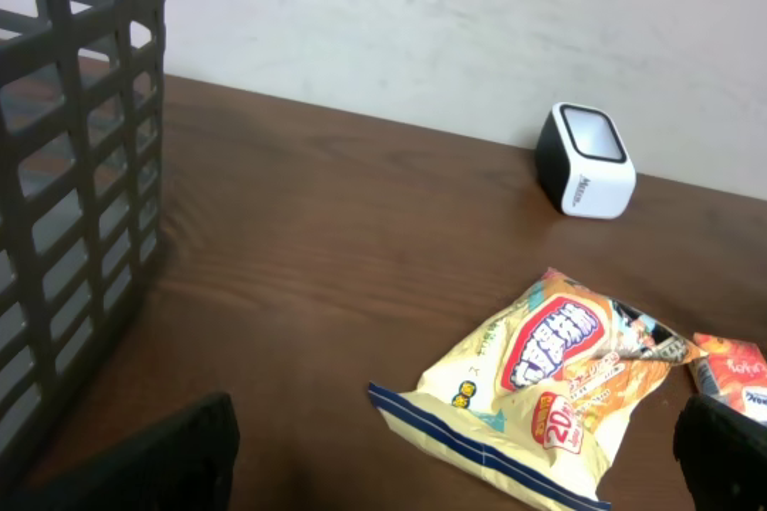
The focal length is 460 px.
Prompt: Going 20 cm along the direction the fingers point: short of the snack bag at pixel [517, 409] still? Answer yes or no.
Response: No

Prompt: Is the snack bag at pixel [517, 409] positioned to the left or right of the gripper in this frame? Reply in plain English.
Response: It's right for the snack bag at pixel [517, 409].

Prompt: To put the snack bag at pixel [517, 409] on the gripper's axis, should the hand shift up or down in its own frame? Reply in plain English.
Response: It's down in the gripper's frame.

